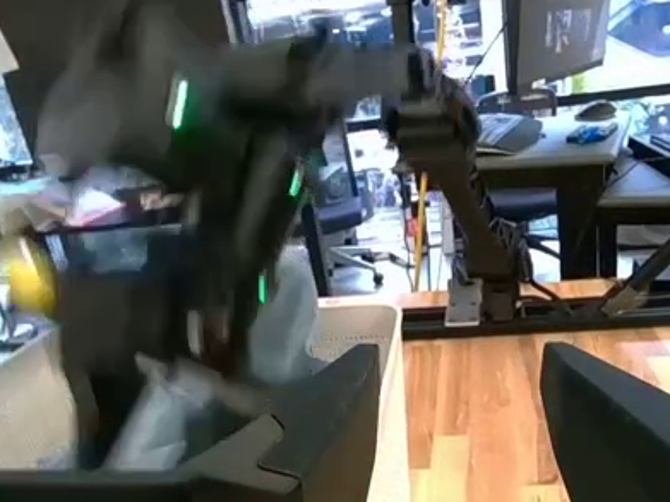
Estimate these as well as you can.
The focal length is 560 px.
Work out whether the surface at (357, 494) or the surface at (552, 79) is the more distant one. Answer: surface at (552, 79)
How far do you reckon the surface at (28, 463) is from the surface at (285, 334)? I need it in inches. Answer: 11
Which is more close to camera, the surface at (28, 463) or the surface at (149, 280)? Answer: surface at (149, 280)
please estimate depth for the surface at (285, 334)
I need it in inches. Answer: 12
